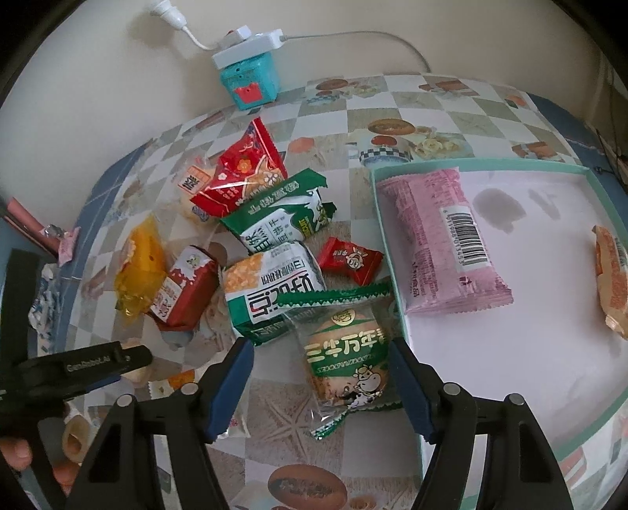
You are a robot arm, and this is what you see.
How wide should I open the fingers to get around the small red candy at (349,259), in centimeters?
2.3 centimeters.
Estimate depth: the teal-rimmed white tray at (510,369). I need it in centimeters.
11.2 centimeters.
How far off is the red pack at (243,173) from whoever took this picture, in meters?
0.157 meters.
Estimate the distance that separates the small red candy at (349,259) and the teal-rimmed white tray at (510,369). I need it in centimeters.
13.5 centimeters.
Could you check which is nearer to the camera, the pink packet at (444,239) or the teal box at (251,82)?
The pink packet.
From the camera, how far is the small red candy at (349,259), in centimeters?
15.4 centimeters.
